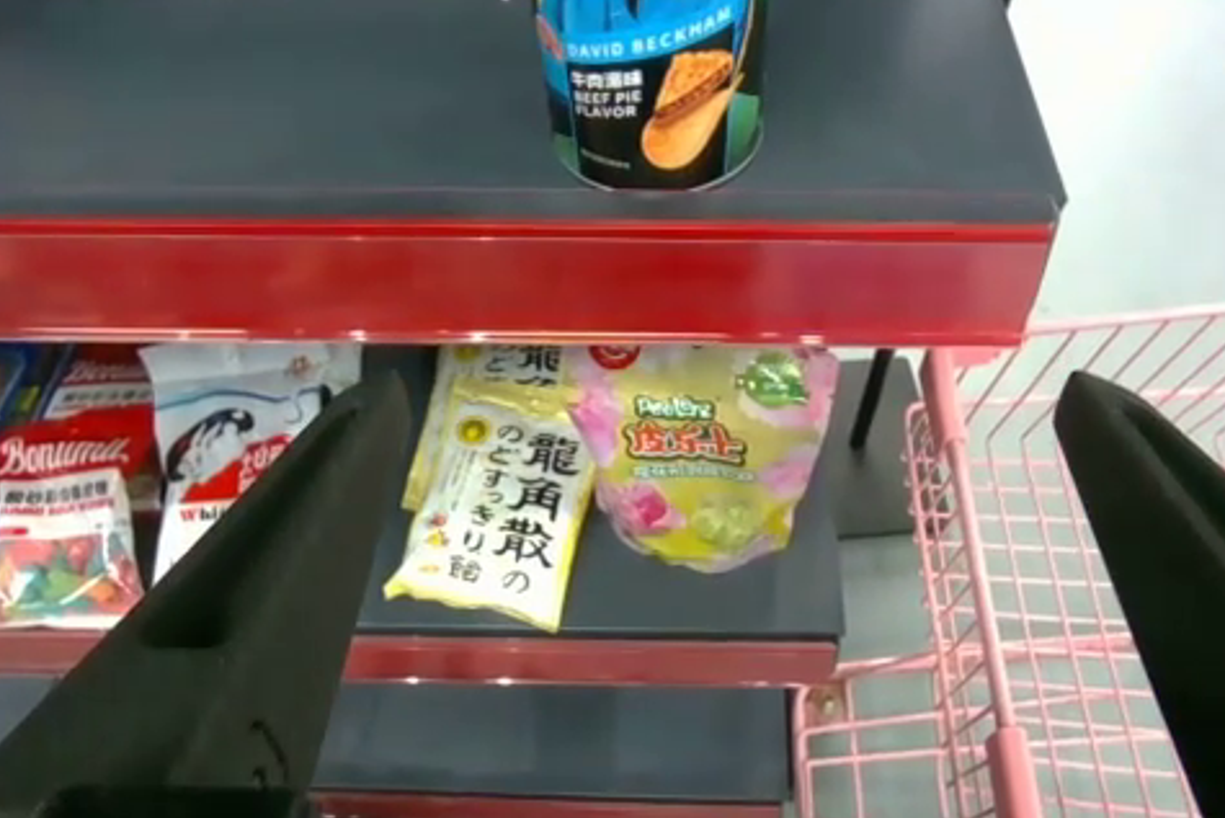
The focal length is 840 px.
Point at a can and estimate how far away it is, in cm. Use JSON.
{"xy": [651, 29], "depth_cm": 19.8}
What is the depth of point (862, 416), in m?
1.197
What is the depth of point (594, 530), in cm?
65.1
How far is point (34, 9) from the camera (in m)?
0.312
